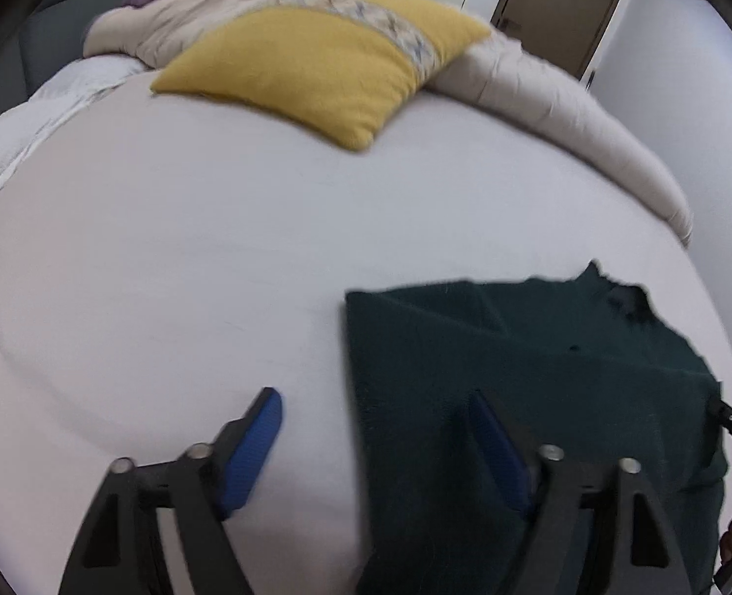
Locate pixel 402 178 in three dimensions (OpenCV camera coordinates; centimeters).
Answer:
(3.2, -10.5, 25.0)

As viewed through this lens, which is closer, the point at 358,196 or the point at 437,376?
the point at 437,376

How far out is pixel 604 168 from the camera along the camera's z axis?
0.467 m

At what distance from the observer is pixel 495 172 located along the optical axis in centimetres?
30.8

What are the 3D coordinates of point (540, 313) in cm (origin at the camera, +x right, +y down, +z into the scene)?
(11.5, 1.0, 17.6)

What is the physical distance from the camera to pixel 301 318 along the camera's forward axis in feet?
0.498

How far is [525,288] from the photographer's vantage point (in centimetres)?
18.7

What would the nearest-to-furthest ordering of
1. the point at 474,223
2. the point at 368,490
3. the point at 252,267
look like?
the point at 368,490, the point at 252,267, the point at 474,223

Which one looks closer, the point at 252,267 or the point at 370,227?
the point at 252,267

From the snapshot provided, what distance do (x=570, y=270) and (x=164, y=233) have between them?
0.331 metres

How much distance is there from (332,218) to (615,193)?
2.004ft

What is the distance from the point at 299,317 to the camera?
0.151 m

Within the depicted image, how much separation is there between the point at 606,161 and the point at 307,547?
2.504 feet

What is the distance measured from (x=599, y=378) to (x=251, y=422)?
203 millimetres

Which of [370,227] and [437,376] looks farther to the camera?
[370,227]

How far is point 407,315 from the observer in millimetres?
154

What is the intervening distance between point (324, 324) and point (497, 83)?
543mm

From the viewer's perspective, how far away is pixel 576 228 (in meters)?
0.285

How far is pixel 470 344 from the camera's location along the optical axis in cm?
15.3

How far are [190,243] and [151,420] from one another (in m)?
0.110

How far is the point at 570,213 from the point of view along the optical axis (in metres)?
0.304

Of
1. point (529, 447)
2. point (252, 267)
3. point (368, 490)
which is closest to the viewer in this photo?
point (529, 447)

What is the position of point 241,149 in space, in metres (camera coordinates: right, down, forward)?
(-0.114, -0.136, 0.235)
